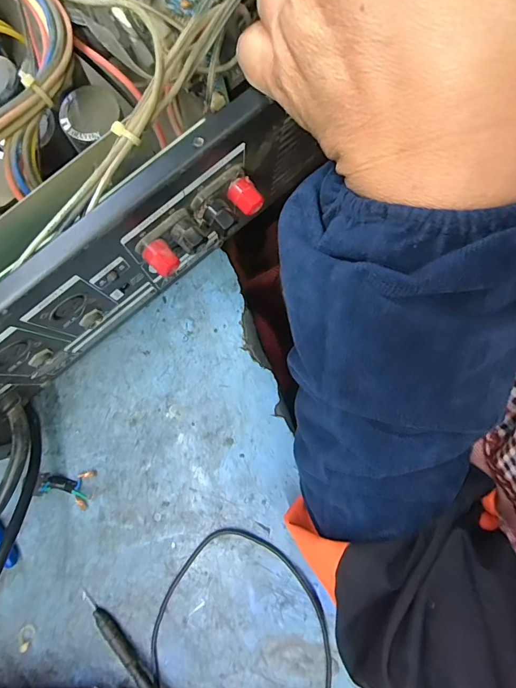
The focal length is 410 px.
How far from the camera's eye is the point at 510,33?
11.0cm

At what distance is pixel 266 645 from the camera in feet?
0.982

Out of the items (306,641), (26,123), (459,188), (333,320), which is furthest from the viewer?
(306,641)

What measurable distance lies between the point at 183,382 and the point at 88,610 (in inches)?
6.67

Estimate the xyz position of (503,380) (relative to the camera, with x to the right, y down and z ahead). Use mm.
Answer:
(91, 12, 167)

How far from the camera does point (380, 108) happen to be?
0.429 ft

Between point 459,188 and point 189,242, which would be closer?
point 459,188

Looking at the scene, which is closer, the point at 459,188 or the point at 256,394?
the point at 459,188

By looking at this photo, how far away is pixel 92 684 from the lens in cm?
28.7

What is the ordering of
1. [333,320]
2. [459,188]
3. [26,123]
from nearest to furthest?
[459,188] → [333,320] → [26,123]

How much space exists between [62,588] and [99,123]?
0.309 metres

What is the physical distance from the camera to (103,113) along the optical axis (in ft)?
0.699

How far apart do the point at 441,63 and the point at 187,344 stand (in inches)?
9.25

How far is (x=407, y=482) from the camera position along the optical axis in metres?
0.205

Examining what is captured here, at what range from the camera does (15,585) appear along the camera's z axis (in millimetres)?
293

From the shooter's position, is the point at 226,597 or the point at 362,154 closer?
the point at 362,154

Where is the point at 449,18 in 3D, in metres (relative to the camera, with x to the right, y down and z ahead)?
(0.052, -0.090, 0.111)

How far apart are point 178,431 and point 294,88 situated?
9.26 inches

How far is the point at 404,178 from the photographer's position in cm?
13.5

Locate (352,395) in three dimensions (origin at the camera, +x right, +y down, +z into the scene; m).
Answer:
(0.036, 0.019, 0.169)

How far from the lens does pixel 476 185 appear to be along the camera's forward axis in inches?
4.98

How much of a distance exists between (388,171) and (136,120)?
10.9cm

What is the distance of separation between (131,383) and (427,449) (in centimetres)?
20.6
